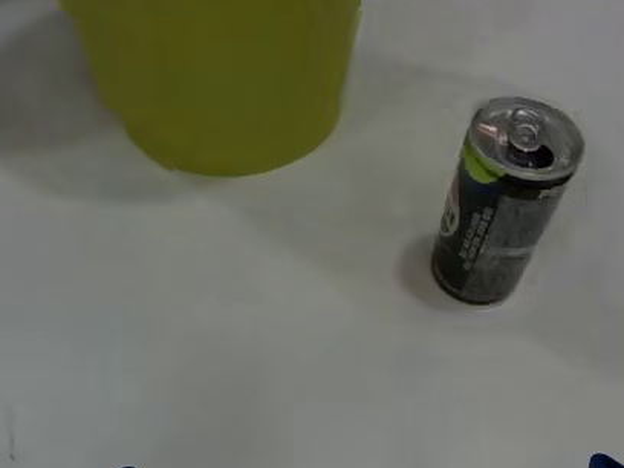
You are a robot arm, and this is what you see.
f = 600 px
<question>Could you estimate how far the can @ 511,170 is from the camera, in mm?</question>
<answer>around 258 mm</answer>
<question>How wide do my fingers need to spread to hold the can @ 511,170, in mm?</question>
<answer>around 49 mm</answer>
<question>How much does the can @ 511,170 measure along its longest side, in mm?</question>
<answer>around 109 mm</answer>
